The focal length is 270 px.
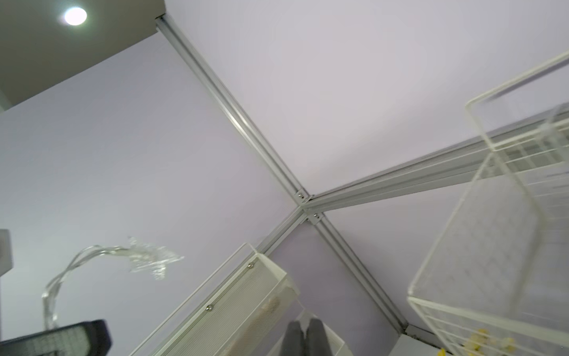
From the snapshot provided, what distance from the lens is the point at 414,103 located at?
0.284 metres

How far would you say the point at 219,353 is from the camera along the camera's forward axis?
438 millimetres

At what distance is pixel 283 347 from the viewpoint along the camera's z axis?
0.080m

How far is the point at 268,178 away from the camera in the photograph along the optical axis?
2.221 ft

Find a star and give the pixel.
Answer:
(151, 258)

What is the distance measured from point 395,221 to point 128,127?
23.21 inches

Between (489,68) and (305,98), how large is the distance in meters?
0.266

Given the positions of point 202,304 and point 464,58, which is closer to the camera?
point 464,58

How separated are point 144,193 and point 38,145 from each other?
208mm

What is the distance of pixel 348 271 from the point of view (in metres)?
0.690

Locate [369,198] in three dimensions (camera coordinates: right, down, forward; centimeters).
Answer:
(14.2, 3.2, 42.6)

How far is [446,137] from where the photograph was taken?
0.913 ft

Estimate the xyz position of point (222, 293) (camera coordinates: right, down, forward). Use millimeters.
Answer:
(-131, 234, 581)

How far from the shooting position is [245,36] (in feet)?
1.519

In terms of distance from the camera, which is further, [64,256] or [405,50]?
[64,256]

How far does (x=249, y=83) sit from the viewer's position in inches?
21.75

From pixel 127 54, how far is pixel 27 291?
0.486m

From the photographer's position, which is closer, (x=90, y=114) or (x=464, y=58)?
(x=464, y=58)
